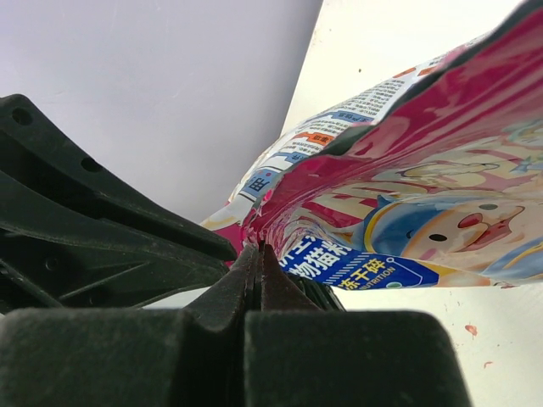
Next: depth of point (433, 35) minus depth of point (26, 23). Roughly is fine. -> -9 cm
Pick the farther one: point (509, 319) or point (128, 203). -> Point (509, 319)
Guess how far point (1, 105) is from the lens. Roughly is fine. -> 14 cm
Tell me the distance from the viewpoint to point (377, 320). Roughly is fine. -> 3 cm
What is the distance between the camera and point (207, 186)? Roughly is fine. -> 77 cm
